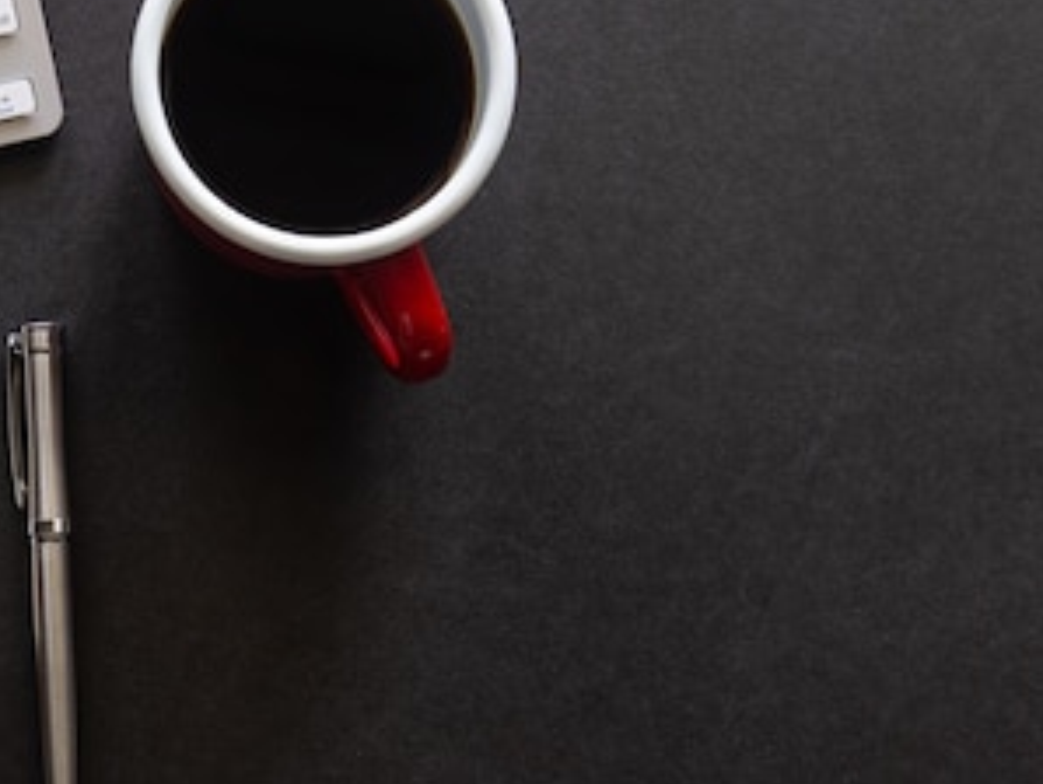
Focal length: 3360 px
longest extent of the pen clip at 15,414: 1.7 inches
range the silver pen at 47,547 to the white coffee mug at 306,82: 5.3 inches
